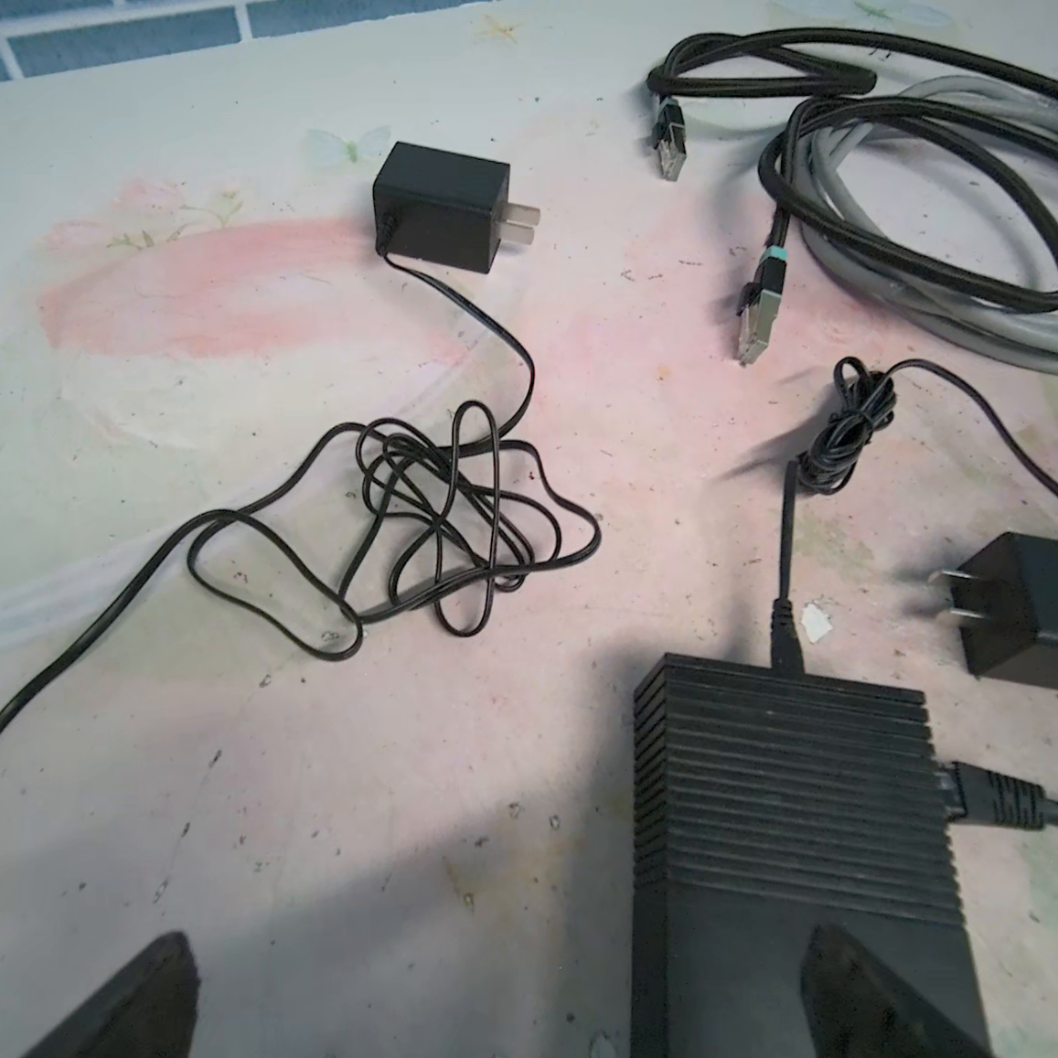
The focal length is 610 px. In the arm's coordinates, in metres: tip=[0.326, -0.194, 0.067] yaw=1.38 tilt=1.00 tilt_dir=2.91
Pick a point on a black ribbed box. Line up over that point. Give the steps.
Black ribbed box: pixel (779, 789)
Going straight down, the gripper lands at: (470, 968)
Gap right in the image ≈ 0.069 m
Gap up in the image ≈ 0.032 m
Image right, in the arm's axes = (cos(yaw), sin(yaw)) = (cos(1.38), sin(1.38)) = (0.190, 0.982)
Image up, in the arm's axes = (-sin(yaw), cos(yaw)) = (-0.982, 0.190)
Move = gap right · image right + gap up · image up = 0.069 · (0.190, 0.982) + 0.032 · (-0.982, 0.190) = (-0.018, 0.074) m
Goal = tip + move = (0.326, -0.194) + (-0.018, 0.074) = (0.308, -0.120) m
Length of the move = √((-0.018)² + 0.074²) = 0.076 m
Lined up already (within 0.02 m)? 0.076 ≥ 0.02, so no
